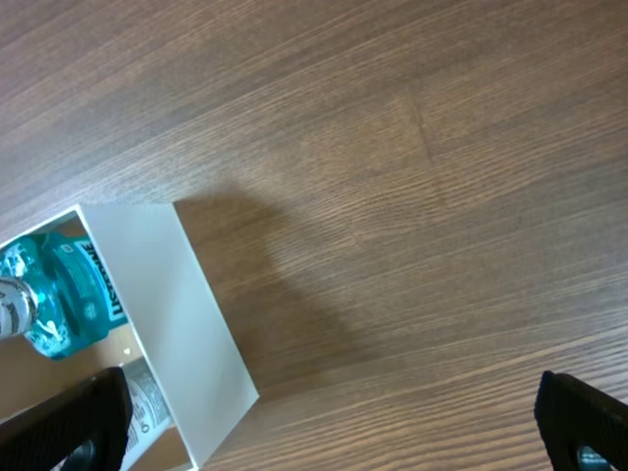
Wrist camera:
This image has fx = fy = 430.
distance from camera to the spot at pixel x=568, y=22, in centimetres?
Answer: Around 28.7 cm
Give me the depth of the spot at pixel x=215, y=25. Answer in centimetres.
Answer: Around 35.4 cm
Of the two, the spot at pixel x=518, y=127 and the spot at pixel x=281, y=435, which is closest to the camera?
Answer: The spot at pixel x=518, y=127
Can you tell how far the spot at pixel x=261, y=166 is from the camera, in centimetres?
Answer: Around 35.3 cm
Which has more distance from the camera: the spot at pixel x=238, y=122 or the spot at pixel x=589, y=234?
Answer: The spot at pixel x=238, y=122
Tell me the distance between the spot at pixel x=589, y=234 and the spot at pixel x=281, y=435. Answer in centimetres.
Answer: Around 29.5 cm
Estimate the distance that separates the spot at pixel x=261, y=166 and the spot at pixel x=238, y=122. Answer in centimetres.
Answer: Around 4.1 cm
